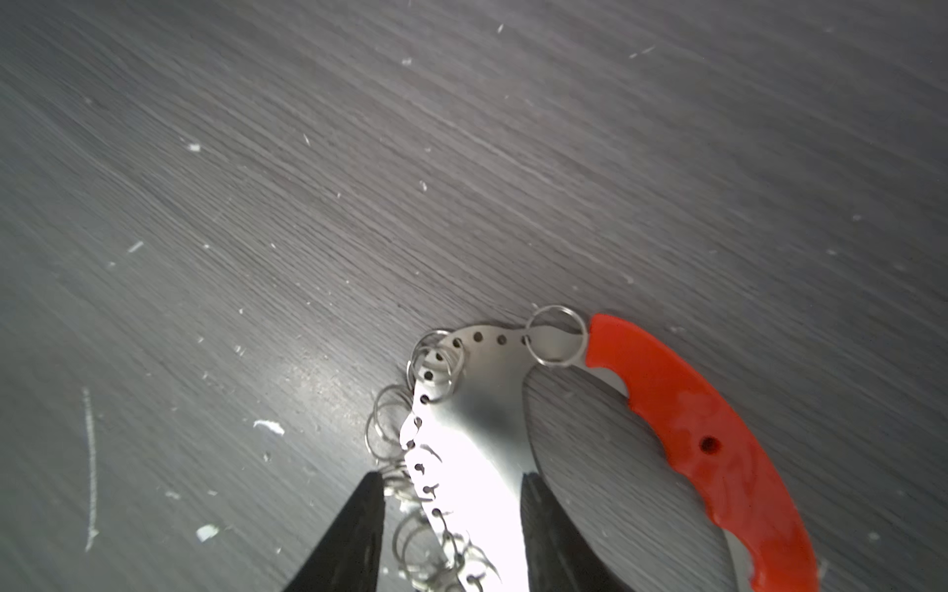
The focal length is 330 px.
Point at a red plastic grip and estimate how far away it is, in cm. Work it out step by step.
Location: (716, 453)
Edge pixels: (680, 472), (745, 424)
Apparent span = sqrt((745 - 680)^2 + (472 - 424)^2) = 81 px
True span ≈ 2.8 cm
Depth = focal length * true span / apparent span = 330 * 2.8 / 81 = 11.4 cm
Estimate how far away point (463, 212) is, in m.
0.139
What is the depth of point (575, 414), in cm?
13.1
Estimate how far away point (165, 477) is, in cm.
16.1
